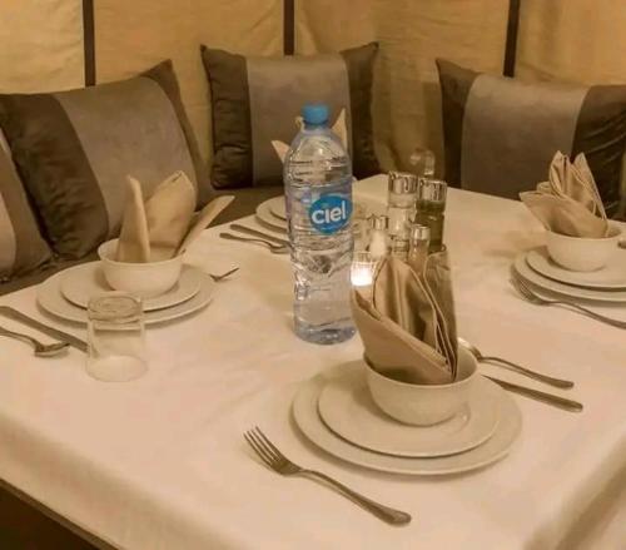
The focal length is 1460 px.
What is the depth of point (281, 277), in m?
2.197
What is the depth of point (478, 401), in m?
1.737
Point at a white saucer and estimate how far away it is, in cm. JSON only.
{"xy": [405, 464], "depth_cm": 161.3}
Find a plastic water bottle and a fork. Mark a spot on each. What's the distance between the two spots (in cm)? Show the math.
Plastic water bottle: pixel (319, 229), depth: about 192.5 cm
Fork: pixel (297, 470), depth: about 161.3 cm
Offset in the image plane: about 27.6 cm
Depth offset = 192.5 - 161.3 = 31.2 cm
Distance = sqrt(offset in the image plane^2 + depth offset^2) = sqrt(27.6^2 + 31.2^2) = 41.7 cm
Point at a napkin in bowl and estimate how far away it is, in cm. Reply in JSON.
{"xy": [410, 321], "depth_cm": 172.6}
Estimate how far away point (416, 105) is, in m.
3.724
